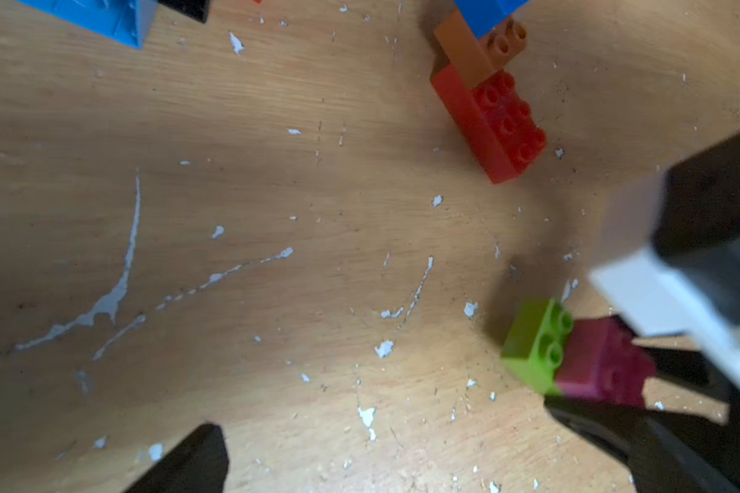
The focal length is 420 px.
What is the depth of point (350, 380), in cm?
17.1
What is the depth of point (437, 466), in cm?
18.6
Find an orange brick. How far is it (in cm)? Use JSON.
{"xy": [481, 56], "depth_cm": 19.0}
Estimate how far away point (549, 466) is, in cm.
22.1
